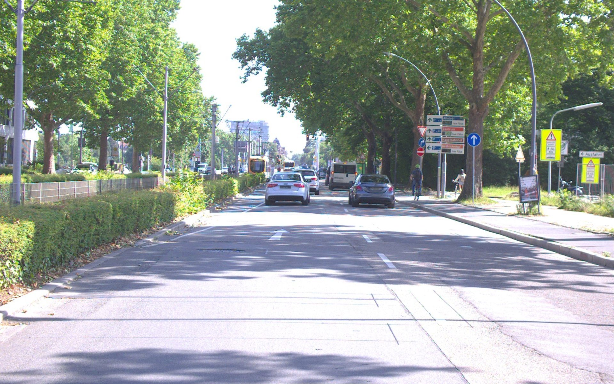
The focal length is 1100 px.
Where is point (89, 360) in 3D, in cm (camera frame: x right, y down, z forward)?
(-163, 130, 832)

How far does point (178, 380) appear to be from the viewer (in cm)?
765

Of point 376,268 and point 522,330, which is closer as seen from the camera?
point 522,330

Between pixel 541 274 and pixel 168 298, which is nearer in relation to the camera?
pixel 168 298

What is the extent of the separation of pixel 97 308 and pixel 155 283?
7.41 ft

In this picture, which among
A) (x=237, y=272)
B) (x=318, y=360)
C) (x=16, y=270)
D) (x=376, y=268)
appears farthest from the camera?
(x=376, y=268)

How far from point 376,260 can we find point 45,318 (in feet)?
26.0

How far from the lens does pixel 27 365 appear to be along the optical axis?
8.13 m

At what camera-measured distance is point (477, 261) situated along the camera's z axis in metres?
18.3

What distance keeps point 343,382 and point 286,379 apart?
1.34 feet

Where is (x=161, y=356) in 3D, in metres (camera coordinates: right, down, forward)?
(-1.12, 1.31, 8.59)

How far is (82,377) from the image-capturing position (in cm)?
771

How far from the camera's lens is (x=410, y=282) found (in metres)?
14.3

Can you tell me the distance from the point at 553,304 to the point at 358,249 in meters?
7.01

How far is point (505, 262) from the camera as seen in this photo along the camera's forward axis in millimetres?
18731

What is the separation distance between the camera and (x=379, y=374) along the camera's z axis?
799 cm

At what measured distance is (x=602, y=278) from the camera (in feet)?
54.3

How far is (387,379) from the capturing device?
7.84 m

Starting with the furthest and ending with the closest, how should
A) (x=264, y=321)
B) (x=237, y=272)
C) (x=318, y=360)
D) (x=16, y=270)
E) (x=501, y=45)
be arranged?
(x=501, y=45), (x=237, y=272), (x=16, y=270), (x=264, y=321), (x=318, y=360)

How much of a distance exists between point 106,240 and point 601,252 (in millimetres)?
9325

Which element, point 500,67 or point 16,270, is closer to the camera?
point 16,270

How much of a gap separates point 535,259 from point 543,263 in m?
0.90

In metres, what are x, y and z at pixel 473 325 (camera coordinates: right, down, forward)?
(1.63, 1.32, 10.58)
